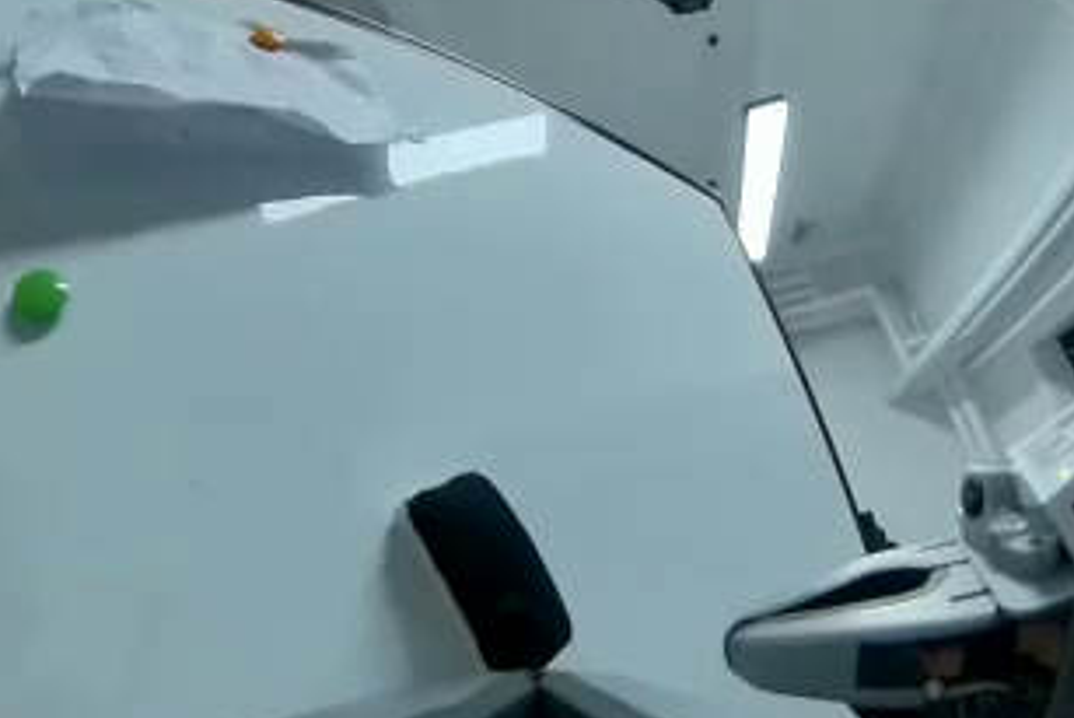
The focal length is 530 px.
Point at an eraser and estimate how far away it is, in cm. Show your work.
Pixel: (491, 569)
Edges: (453, 595), (536, 549)
Apparent span = √((536 − 453)² + (595 − 549)²) = 95 px
Actual span ≈ 4.9 cm
Distance = focal length × actual span ÷ apparent span = 530 × 4.9 ÷ 95 = 27.3 cm
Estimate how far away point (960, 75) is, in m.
2.245
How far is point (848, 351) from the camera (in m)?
3.422
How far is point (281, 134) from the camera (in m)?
0.339
